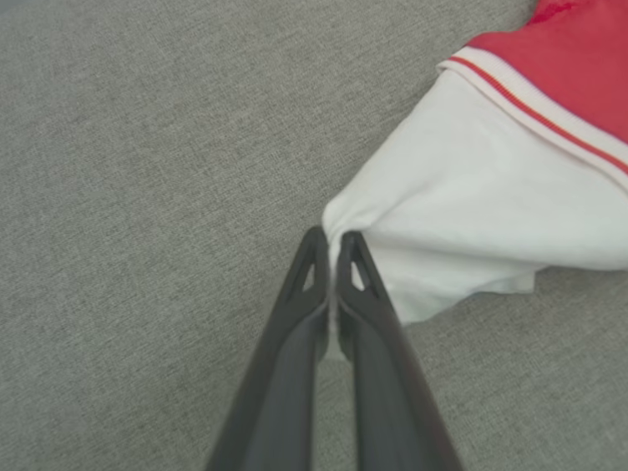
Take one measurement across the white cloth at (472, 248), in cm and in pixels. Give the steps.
Real size ≈ 7.8 cm
Edges: (412, 321), (557, 148)
Size in the image = √((557 − 412)² + (321 − 148)²) = 226 px
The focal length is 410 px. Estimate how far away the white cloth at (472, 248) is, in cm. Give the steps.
Depth = focal length × real size ÷ size in the image = 410 × 7.8 ÷ 226 = 14.2 cm
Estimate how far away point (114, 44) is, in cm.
20.8
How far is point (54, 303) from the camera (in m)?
0.171
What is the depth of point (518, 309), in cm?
16.2
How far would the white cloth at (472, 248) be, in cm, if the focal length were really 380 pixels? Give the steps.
Depth = focal length × real size ÷ size in the image = 380 × 7.8 ÷ 226 = 13.1 cm
